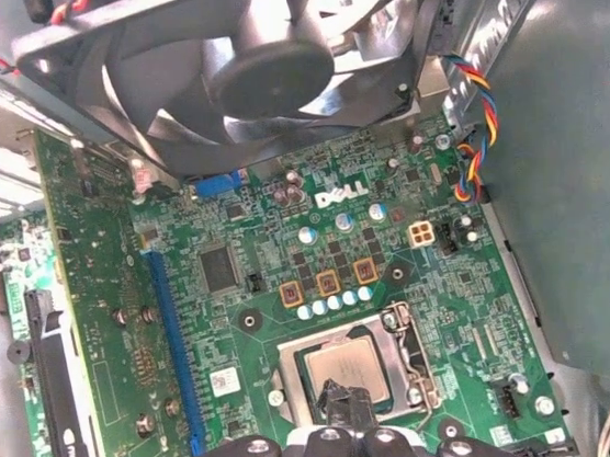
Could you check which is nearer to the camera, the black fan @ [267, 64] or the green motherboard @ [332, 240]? black fan
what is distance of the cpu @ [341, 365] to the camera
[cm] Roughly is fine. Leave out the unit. 20
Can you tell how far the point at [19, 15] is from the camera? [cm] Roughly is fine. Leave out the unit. 11
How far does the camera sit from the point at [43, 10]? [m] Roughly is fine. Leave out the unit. 0.09
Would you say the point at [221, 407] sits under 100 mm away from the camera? No.
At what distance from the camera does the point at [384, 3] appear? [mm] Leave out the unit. 119
